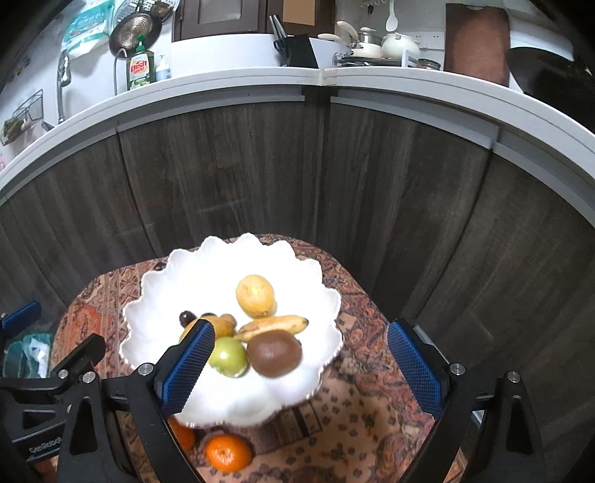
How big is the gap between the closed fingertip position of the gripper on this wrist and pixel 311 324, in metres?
0.172

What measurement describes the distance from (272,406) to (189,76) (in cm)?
50.6

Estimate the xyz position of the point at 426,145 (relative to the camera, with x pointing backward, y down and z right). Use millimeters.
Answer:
(-246, -147, 168)

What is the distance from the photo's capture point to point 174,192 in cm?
42.7

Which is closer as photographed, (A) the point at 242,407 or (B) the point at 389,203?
(A) the point at 242,407

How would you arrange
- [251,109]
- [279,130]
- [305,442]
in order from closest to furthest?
[305,442]
[251,109]
[279,130]

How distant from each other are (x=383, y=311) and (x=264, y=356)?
300mm

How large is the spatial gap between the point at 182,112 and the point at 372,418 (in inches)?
22.23

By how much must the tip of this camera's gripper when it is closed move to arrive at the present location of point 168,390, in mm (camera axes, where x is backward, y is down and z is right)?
(69, 11, -47)

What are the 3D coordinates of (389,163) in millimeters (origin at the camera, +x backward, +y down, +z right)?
(-322, -146, 141)

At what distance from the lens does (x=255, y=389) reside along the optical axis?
0.237 meters

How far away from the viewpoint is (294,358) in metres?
0.235

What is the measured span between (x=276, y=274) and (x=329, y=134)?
333mm

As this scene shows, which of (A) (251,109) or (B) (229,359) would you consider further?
(A) (251,109)

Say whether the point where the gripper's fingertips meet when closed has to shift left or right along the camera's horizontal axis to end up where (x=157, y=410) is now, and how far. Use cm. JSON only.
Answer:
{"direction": "left", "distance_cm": 4.4}

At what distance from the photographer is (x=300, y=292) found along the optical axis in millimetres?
322

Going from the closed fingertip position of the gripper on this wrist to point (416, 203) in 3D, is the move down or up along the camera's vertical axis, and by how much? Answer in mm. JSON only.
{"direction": "up", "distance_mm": 112}

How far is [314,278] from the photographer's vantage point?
12.27 inches

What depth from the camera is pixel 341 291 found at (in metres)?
0.350

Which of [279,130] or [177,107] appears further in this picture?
[279,130]

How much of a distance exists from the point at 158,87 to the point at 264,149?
271 mm

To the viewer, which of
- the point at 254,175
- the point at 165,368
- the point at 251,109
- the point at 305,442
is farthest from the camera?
the point at 254,175

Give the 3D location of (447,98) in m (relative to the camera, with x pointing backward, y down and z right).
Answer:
(-0.177, -0.181, 0.170)

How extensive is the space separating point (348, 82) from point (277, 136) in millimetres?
198

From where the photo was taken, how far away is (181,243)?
508 millimetres

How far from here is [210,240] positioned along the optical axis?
0.352 m

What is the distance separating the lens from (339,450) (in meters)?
0.182
